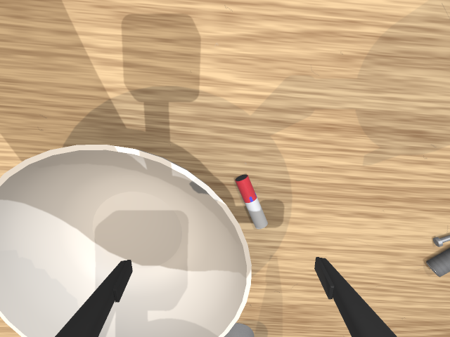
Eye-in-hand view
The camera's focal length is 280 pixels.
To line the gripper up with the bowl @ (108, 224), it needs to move 0.09 m left.
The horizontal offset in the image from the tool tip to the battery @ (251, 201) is 0.02 m right.
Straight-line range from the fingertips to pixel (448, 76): 0.19 m.
